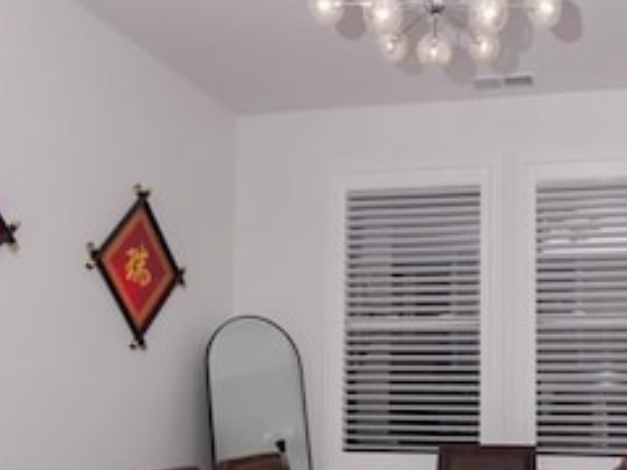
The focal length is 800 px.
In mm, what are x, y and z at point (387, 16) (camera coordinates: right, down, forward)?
(228, -618, 2370)

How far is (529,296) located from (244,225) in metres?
1.64

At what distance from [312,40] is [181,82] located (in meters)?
0.86

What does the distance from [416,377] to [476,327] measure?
0.41 meters

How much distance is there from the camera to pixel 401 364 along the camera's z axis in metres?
4.11

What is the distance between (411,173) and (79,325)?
1.79 metres

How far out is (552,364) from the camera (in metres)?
3.75

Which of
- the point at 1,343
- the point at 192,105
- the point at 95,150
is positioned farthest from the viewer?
the point at 192,105

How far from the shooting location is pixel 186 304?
13.5 feet

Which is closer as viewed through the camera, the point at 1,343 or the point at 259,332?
the point at 1,343

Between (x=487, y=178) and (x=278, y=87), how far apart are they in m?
1.14

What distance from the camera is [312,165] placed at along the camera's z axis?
450cm

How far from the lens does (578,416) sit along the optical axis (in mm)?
3651

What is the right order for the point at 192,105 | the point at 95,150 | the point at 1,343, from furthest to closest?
the point at 192,105 > the point at 95,150 > the point at 1,343

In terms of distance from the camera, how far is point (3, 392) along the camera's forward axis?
3008mm

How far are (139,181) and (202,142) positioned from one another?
0.61 metres

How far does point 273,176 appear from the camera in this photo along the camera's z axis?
4.59 m

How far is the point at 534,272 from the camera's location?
387cm

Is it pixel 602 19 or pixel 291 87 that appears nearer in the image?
pixel 602 19

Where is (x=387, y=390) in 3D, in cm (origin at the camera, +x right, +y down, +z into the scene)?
(39, 81, 412)

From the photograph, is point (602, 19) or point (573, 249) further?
point (573, 249)

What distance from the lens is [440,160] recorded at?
4182mm

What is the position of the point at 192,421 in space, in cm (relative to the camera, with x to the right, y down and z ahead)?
(-57, 93, 406)
